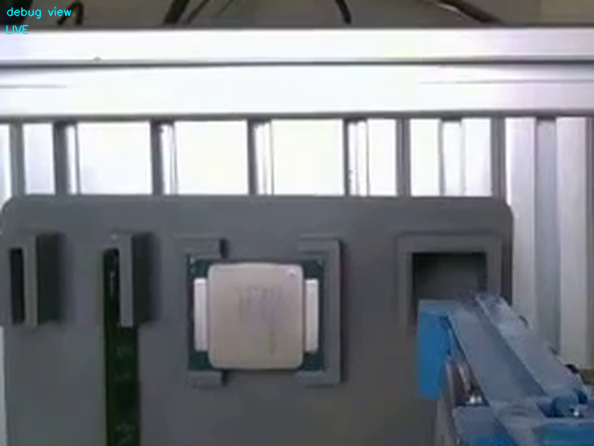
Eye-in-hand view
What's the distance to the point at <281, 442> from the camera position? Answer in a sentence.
From the viewpoint of this photo, the point at <281, 442> is 14.4 inches away.

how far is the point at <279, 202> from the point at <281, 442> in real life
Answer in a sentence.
Measured in 3D, the distance from the point at <281, 442> to the point at <279, 202> is 3.9 inches.

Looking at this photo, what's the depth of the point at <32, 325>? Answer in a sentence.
The camera is separated from the point at <32, 325> by 13.9 inches.

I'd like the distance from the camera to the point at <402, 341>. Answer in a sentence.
From where the picture was taken, the point at <402, 341> is about 14.0 inches away.

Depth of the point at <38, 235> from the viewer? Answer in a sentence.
The photo places the point at <38, 235> at a depth of 14.2 inches.

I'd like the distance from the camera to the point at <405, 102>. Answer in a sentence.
From where the picture was taken, the point at <405, 102> is about 14.4 inches away.

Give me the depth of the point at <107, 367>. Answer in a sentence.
The camera's distance to the point at <107, 367> comes out to 13.9 inches.

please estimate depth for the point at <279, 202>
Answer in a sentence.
The point at <279, 202> sits 14.4 inches from the camera.

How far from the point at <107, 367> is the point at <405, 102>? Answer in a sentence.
The straight-line distance between the point at <405, 102> and the point at <107, 367> is 6.2 inches.

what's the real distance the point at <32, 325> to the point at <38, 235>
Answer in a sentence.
The segment joining the point at <32, 325> and the point at <38, 235> has a length of 1.4 inches.

